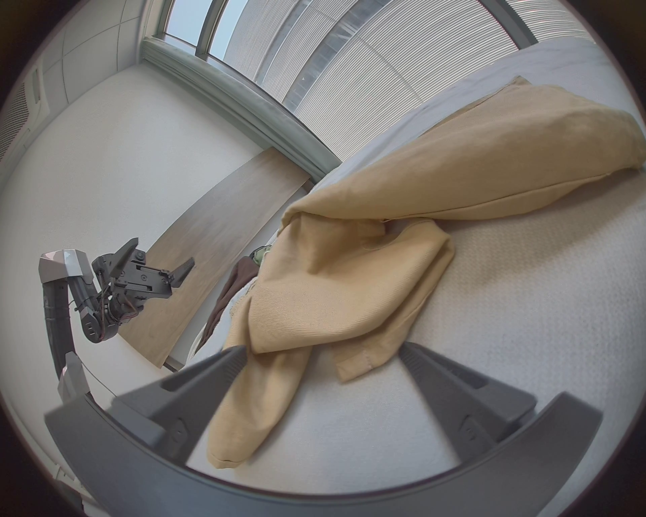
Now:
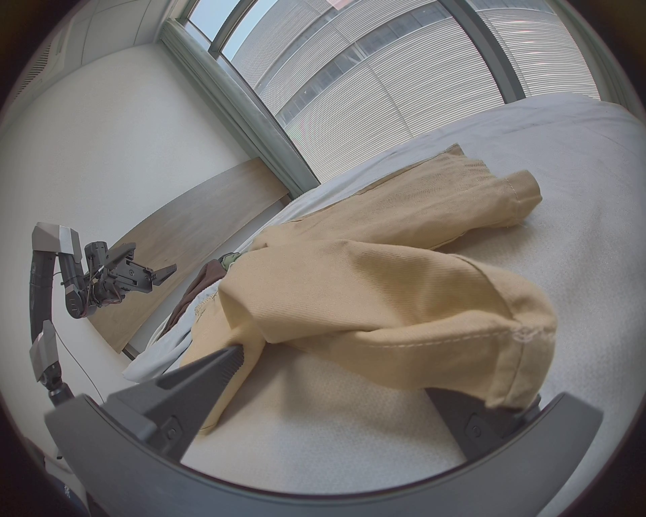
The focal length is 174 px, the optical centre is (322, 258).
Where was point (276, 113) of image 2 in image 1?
[281, 100]
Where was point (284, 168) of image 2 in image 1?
[301, 153]
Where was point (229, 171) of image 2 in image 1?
[245, 166]
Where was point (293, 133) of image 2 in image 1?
[303, 117]
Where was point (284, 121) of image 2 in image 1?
[290, 108]
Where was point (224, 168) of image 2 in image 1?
[239, 164]
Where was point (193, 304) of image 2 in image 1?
[228, 308]
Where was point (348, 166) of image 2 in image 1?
[368, 138]
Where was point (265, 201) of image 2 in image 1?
[288, 190]
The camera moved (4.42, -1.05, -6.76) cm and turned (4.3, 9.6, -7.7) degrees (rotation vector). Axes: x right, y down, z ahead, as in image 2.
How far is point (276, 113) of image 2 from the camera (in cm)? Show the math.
Same point in image 1: (281, 100)
Lens distortion: too large to triangulate
Depth ≈ 107.9 cm
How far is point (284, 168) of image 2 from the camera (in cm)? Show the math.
Same point in image 1: (301, 153)
Lens distortion: too large to triangulate
Depth ≈ 120.3 cm
